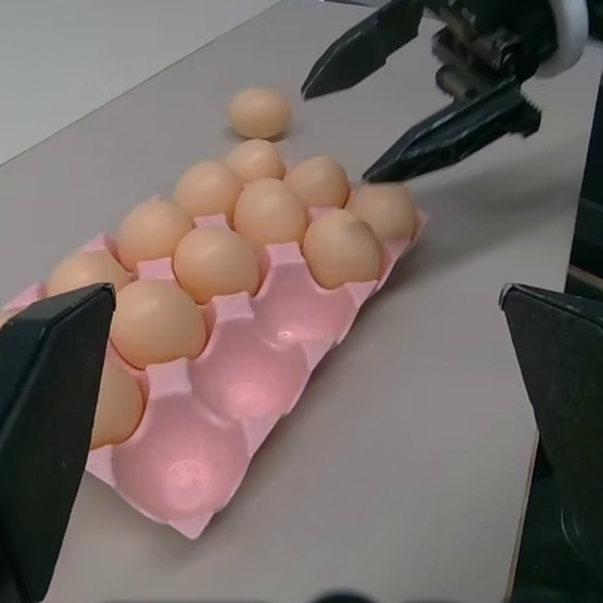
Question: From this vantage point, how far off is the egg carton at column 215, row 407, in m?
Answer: 0.238 metres

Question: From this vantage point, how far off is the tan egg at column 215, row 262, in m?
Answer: 0.266 metres

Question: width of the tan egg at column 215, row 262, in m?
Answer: 0.039 metres

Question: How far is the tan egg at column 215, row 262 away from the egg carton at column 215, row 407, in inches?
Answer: 2.6 inches

